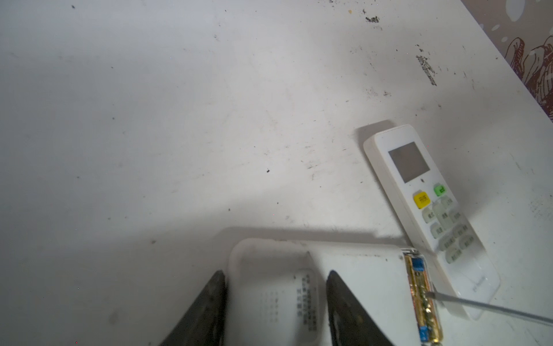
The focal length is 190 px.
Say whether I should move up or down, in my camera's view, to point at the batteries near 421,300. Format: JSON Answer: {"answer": "down"}
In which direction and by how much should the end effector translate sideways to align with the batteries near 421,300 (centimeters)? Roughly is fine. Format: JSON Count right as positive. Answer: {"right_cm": 9}
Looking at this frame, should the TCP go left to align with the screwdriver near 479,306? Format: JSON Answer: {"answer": false}
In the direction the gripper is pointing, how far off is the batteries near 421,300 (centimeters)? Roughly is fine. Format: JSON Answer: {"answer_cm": 1}
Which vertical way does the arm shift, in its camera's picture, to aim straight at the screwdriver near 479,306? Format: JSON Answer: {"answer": "down"}
